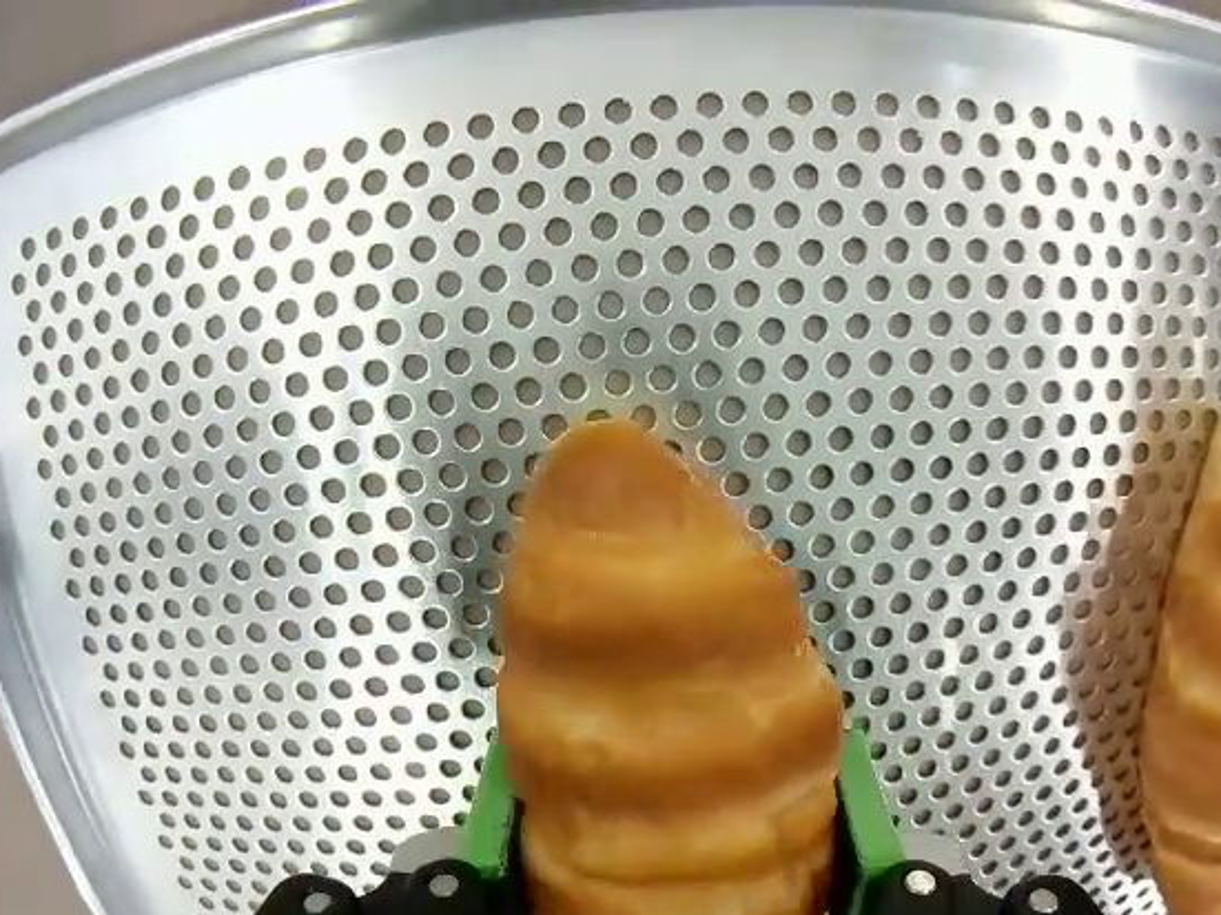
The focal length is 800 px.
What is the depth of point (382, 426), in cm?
14.0
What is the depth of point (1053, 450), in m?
0.152
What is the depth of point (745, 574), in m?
0.109
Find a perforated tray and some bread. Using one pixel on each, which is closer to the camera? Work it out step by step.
Perforated tray: at (938, 275), depth ≈ 13.8 cm
Bread: at (668, 696), depth ≈ 10.4 cm
Compare the depths: 10.4 < 13.8
Answer: bread
